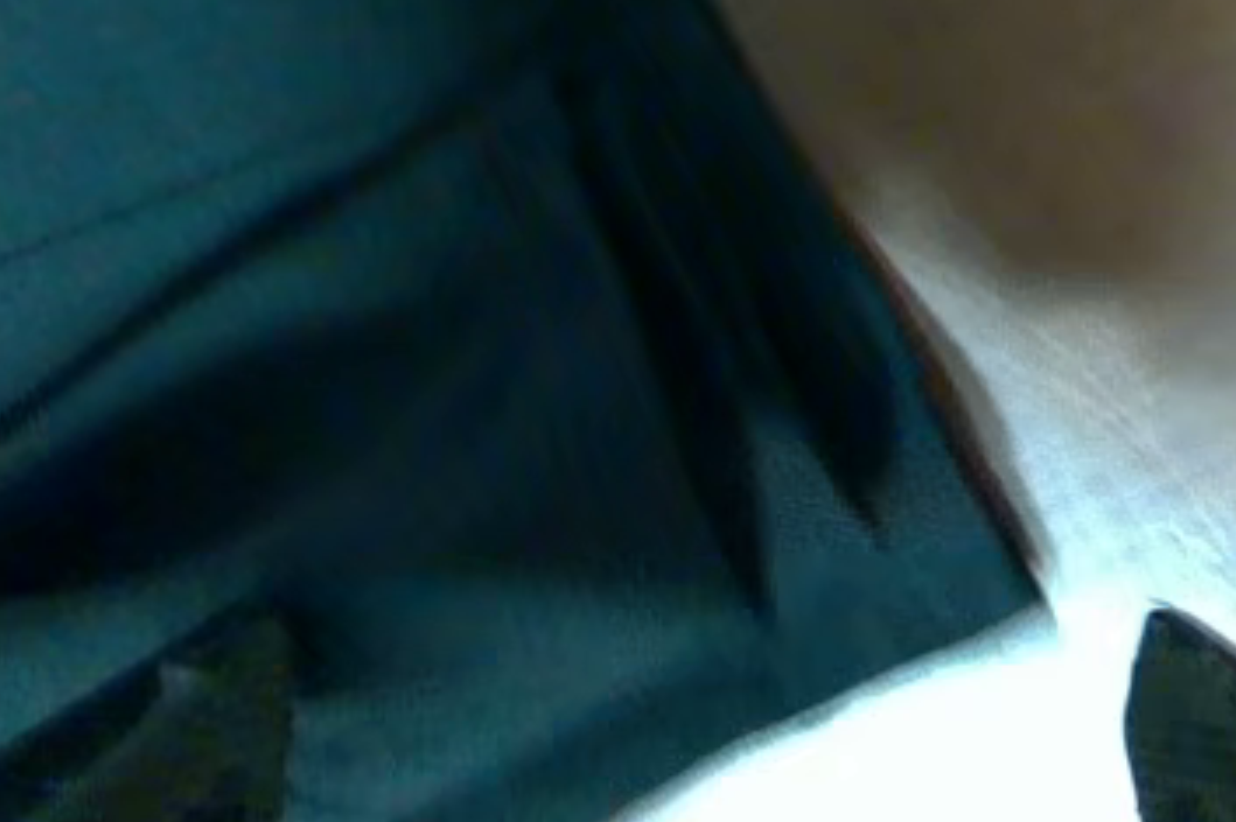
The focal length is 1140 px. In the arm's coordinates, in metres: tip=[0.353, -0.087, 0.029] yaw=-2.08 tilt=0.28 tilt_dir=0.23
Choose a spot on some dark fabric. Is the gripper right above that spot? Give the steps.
Dark fabric: pixel (274, 281)
Spot straight below the gripper: (781, 496)
Error right in the image ≈ -0.065 m
Error up in the image ≈ 0.023 m
Image right, in the arm's axes = (cos(yaw), sin(yaw)) = (cos(-2.08), sin(-2.08)) = (-0.487, -0.873)
Image up, in the arm's axes = (-sin(yaw), cos(yaw)) = (0.873, -0.487)
Move = error right * image right + error up * image up = -0.065 * (-0.487, -0.873) + 0.023 * (0.873, -0.487) = (0.052, 0.046) m
New position = tip + move = (0.353, -0.087) + (0.052, 0.046) = (0.405, -0.041) m
Distance to move = sqrt(0.052^2 + 0.046^2) = 0.069 m
Lined up (within 0.02 m)? 0.069 >= 0.02, so no
